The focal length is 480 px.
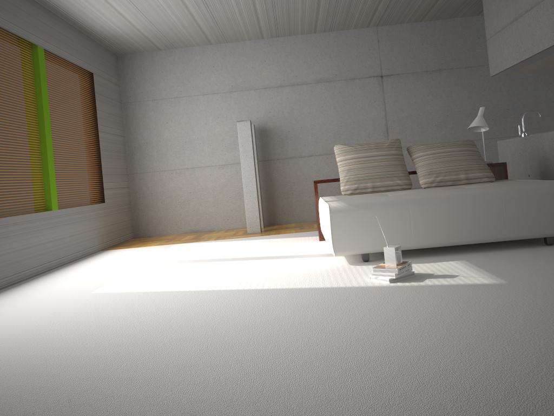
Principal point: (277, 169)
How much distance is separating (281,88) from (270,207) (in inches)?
79.4

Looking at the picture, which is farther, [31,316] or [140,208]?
[140,208]

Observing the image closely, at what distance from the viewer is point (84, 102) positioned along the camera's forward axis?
6889 mm

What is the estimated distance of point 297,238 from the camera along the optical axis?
6.11 metres

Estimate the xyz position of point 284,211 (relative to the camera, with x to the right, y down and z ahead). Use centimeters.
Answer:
(13, 70, 805)

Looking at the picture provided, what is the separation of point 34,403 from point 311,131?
6.53m

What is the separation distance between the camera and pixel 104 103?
7435mm

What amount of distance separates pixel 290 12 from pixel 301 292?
477cm

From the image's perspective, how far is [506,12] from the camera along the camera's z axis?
6368 millimetres

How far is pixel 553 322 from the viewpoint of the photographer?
7.35ft

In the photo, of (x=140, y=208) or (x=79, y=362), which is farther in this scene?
(x=140, y=208)

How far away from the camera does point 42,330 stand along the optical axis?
295 centimetres

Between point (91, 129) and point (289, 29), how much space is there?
3.44 meters

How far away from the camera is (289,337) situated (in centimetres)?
239

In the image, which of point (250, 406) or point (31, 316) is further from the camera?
point (31, 316)

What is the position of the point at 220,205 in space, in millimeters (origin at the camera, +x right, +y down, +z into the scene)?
(-958, 598, 8102)

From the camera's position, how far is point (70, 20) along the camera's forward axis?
6.37 m

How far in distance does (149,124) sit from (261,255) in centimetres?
412

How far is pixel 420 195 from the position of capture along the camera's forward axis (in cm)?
422

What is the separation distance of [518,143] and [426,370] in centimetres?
535

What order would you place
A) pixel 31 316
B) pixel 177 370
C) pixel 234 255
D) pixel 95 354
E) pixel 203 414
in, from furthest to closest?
pixel 234 255, pixel 31 316, pixel 95 354, pixel 177 370, pixel 203 414

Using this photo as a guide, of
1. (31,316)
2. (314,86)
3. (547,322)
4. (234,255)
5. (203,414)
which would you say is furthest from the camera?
(314,86)

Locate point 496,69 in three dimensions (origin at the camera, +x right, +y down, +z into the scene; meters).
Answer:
(3.13, -1.43, 6.83)
